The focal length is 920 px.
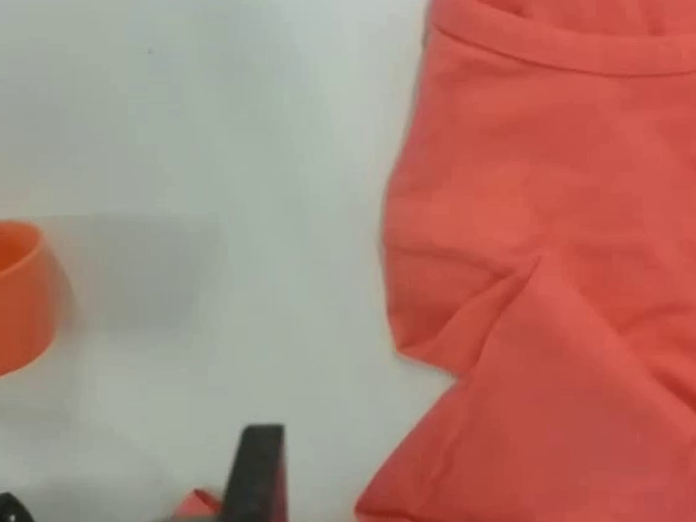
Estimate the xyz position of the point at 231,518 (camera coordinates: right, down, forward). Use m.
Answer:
(-0.016, 0.035, 0.122)

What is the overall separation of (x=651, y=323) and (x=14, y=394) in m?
0.252

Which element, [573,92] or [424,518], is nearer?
[573,92]

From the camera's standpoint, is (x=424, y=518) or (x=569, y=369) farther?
(x=424, y=518)

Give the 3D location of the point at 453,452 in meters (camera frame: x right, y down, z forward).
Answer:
(0.042, 0.077, 0.364)

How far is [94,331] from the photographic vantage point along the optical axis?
363mm

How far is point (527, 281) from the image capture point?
0.330 m

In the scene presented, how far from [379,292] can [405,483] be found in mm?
81

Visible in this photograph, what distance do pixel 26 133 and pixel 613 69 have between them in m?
0.210

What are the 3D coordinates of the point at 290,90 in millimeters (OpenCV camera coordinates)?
(-21, -60, 334)

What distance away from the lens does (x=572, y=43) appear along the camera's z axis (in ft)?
1.040

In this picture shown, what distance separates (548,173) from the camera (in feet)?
1.077

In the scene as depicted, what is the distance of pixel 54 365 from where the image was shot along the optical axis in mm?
368

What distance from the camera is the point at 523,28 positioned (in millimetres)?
315

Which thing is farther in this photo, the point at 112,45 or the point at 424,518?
the point at 424,518

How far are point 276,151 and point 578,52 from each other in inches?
4.36

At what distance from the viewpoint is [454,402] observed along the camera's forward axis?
35.6cm

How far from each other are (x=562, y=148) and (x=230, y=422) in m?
0.168

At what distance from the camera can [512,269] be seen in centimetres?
33.2

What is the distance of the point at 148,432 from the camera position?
374 mm

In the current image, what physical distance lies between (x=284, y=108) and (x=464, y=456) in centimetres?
15.2
